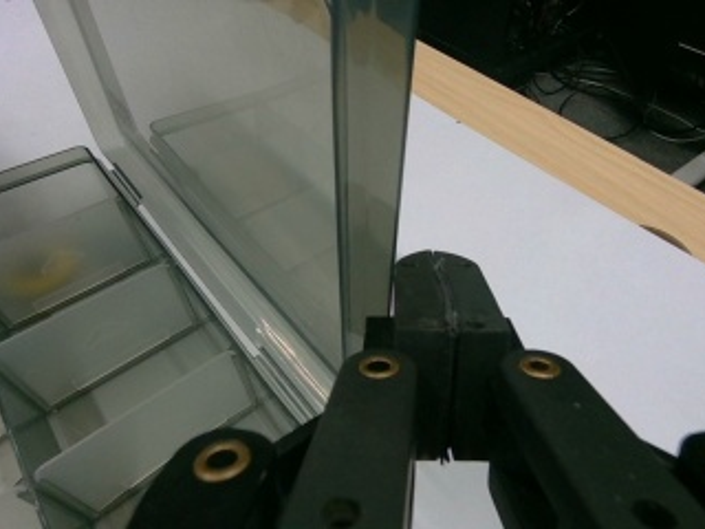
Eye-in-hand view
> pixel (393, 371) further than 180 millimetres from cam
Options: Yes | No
No
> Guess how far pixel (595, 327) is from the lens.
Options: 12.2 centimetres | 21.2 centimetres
21.2 centimetres
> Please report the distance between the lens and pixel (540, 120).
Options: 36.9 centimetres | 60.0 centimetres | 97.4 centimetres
36.9 centimetres
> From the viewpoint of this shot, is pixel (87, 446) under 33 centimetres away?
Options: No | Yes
Yes
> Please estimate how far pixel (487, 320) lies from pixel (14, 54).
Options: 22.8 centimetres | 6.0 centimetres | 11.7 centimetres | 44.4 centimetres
44.4 centimetres
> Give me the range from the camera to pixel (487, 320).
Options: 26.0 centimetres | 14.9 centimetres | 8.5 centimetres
8.5 centimetres
